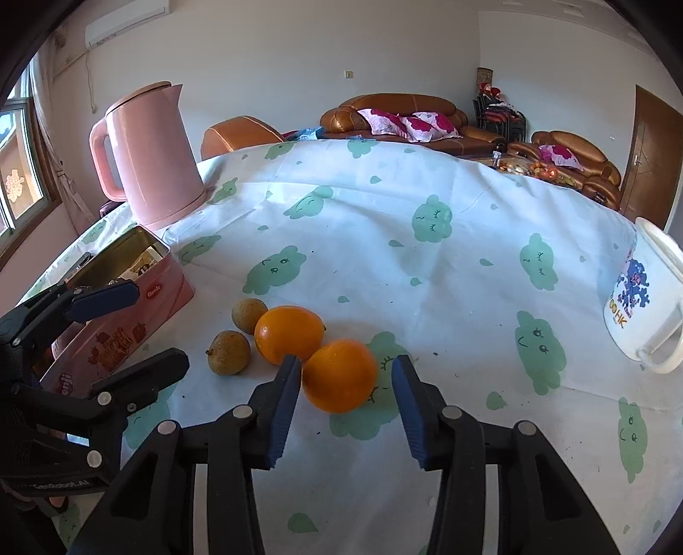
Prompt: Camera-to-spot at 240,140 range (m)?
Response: 1.069 m

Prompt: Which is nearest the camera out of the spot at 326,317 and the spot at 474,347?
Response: the spot at 474,347

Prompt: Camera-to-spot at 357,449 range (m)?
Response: 0.114 m

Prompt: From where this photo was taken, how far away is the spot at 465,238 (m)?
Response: 0.237 m

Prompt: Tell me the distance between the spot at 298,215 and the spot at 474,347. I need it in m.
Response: 0.232 m

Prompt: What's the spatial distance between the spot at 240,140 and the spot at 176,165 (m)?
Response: 0.994 m

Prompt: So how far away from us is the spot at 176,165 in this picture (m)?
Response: 0.299 m

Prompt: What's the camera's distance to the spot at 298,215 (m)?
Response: 0.290 m

